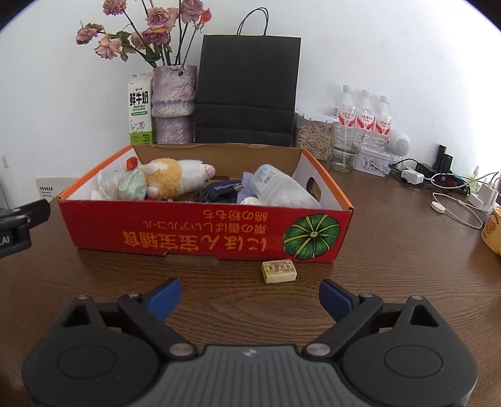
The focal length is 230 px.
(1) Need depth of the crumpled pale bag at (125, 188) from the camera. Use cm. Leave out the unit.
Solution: 25.0
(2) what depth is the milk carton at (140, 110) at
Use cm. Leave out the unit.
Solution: 55.6
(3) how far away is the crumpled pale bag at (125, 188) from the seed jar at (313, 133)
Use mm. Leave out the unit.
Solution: 474
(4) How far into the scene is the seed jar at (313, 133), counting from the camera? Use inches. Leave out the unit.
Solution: 21.7
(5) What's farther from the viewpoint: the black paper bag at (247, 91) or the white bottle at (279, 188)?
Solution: black paper bag
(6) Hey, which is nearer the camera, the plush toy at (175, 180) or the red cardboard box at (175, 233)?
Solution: red cardboard box
